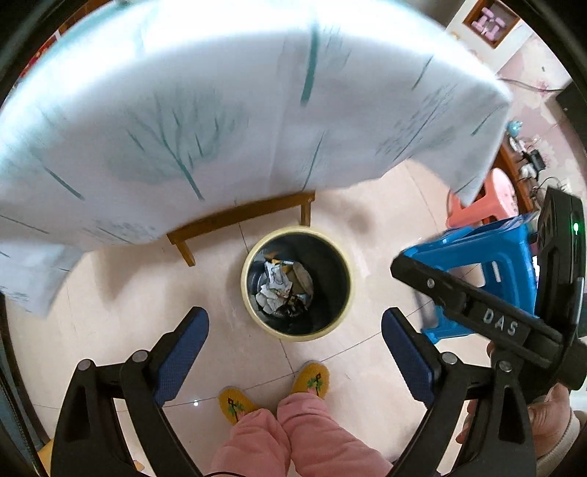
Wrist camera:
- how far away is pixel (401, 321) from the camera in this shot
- 0.09 metres
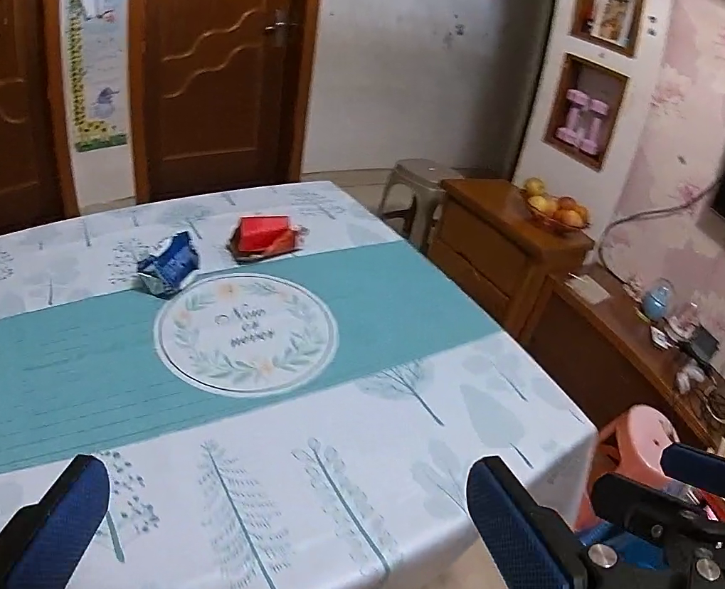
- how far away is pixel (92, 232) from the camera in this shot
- 0.58 metres
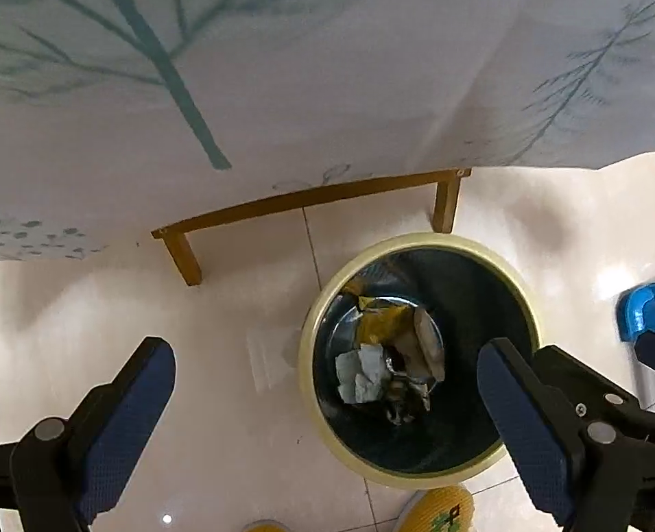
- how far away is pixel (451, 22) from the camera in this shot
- 0.07 metres
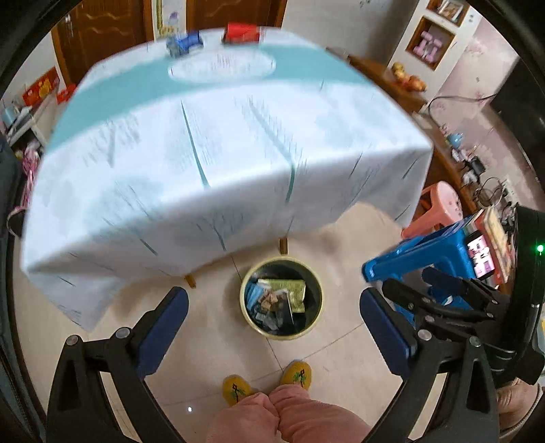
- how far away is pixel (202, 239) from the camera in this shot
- 0.24 metres
